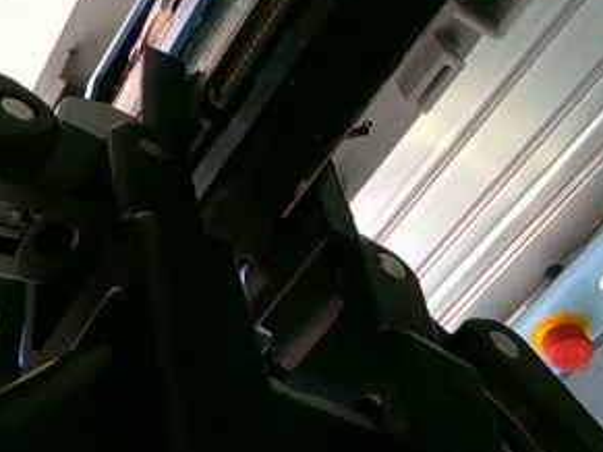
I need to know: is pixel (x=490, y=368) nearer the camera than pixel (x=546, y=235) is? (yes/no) Yes
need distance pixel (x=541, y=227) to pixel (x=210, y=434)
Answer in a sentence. The 3D distance between pixel (x=541, y=227) and pixel (x=210, y=434) comes to 20.1 inches.
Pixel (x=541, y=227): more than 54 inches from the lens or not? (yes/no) No
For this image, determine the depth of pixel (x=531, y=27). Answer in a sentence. The distance between the lens and pixel (x=531, y=27) is 19.0 inches.
